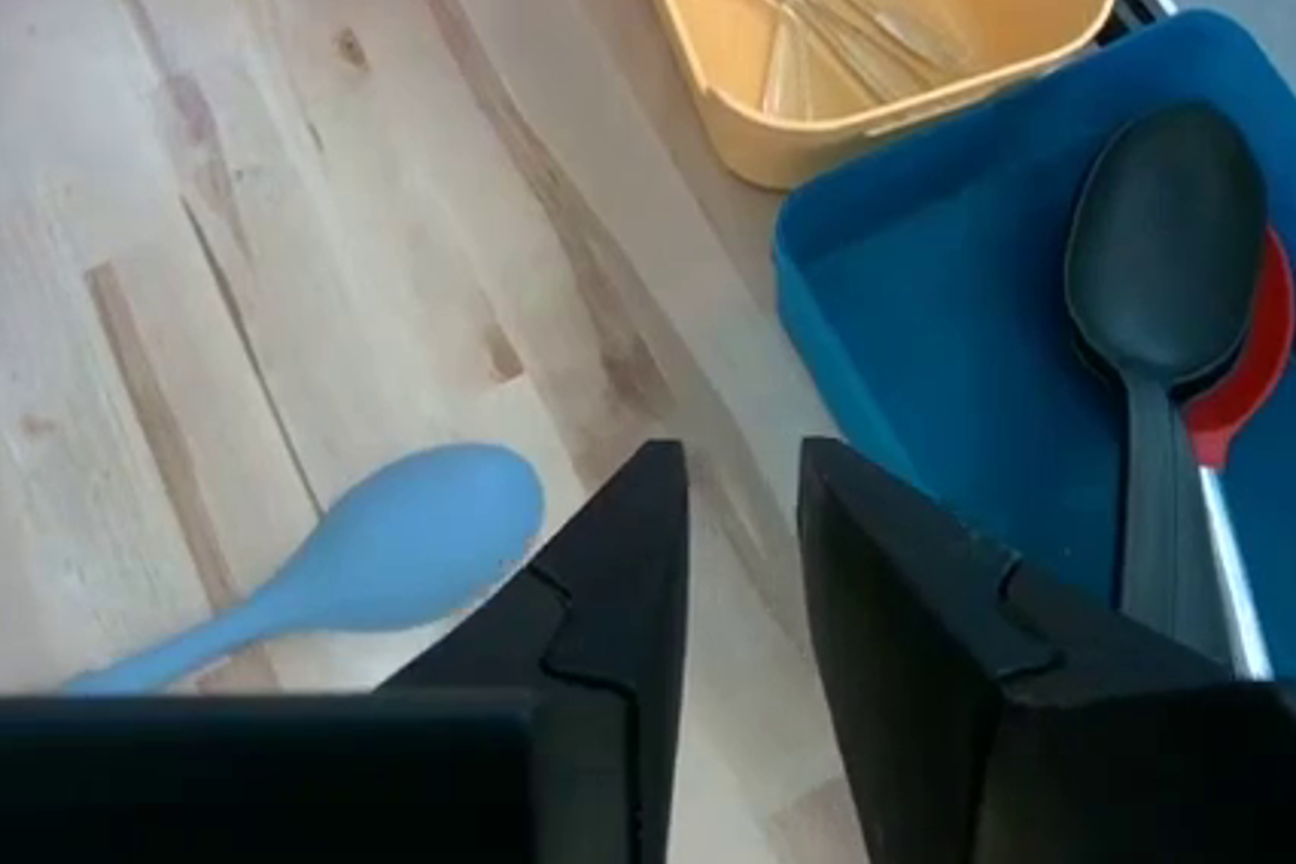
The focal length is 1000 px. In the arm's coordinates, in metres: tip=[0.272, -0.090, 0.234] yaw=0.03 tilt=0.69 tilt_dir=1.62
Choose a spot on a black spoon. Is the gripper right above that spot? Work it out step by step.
Black spoon: pixel (1163, 272)
Going straight down, the gripper lands at: (705, 609)
Offset right in the picture ≈ 0.158 m
Offset up in the picture ≈ 0.110 m
Picture right, in the arm's axes = (cos(yaw), sin(yaw)) = (cos(0.03), sin(0.03)) = (1.000, 0.030)
Picture up, in the arm's axes = (-sin(yaw), cos(yaw)) = (-0.030, 1.000)
Move = offset right × picture right + offset up × picture up = 0.158 × (1.000, 0.030) + 0.110 × (-0.030, 1.000) = (0.155, 0.115) m
Target = tip + move = (0.272, -0.090) + (0.155, 0.115) = (0.427, 0.025) m
Length of the move = √(0.155² + 0.115²) = 0.193 m
Lined up (within 0.02 m)? 0.193 ≥ 0.02, so no
